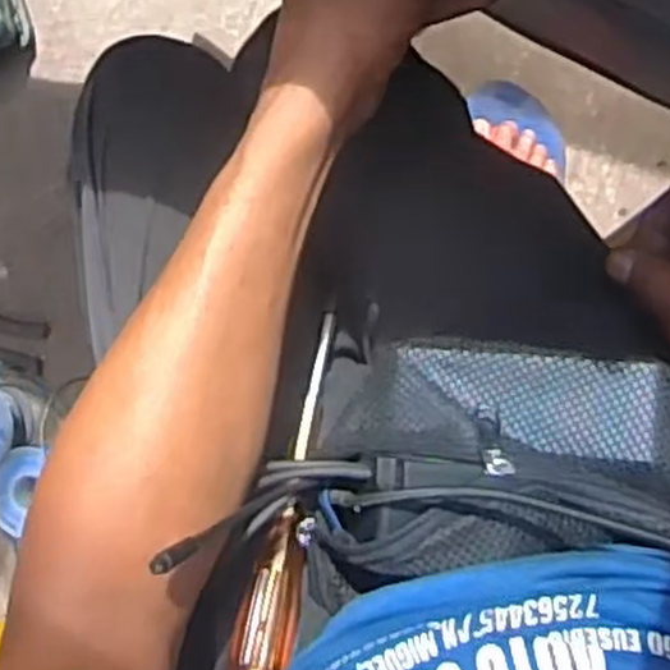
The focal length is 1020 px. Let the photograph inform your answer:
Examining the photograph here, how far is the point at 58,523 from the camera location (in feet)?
1.292

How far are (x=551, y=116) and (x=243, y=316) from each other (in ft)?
2.279

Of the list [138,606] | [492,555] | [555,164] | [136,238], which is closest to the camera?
[138,606]

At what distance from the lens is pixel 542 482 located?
1.480 feet

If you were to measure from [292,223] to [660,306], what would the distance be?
182 millimetres

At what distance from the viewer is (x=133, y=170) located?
0.582 m

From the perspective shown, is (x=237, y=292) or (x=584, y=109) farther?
(x=584, y=109)

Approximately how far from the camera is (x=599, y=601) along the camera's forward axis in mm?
409

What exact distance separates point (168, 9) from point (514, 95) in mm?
374

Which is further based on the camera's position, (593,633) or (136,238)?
(136,238)

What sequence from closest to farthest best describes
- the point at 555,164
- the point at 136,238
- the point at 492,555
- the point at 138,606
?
1. the point at 138,606
2. the point at 492,555
3. the point at 136,238
4. the point at 555,164

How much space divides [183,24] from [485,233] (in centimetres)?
45.4

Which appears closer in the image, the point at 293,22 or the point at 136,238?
the point at 293,22

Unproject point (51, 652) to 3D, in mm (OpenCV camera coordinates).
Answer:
(-103, 115, 369)

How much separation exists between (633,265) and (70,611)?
12.09 inches

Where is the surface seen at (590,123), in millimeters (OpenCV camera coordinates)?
(258, -215, 1043)

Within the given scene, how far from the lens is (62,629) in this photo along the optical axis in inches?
14.71

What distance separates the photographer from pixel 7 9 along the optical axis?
3.408 ft

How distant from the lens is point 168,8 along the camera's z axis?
1.067 meters

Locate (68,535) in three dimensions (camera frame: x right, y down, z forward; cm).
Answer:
(-10.2, 7.7, 39.0)

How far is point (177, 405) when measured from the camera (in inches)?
16.10

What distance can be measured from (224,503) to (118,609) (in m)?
0.069

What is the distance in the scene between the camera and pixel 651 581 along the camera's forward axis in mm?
420
